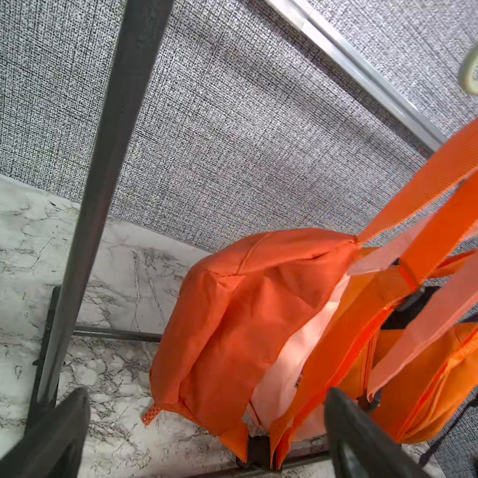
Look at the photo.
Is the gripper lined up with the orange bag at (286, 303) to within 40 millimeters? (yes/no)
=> No
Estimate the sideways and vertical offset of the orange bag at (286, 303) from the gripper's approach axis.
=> Right by 69 millimeters, down by 51 millimeters
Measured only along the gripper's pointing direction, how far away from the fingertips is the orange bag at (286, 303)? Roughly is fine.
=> Approximately 116 millimeters
